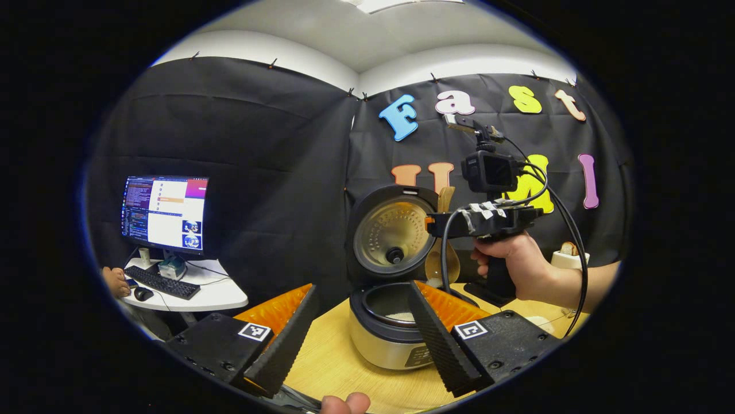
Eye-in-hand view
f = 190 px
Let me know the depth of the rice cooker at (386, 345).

193 mm

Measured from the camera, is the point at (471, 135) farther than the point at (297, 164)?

No

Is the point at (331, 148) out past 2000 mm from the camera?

No

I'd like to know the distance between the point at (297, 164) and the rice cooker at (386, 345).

918 mm

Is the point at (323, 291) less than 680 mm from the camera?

No

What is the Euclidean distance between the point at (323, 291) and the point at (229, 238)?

591 mm

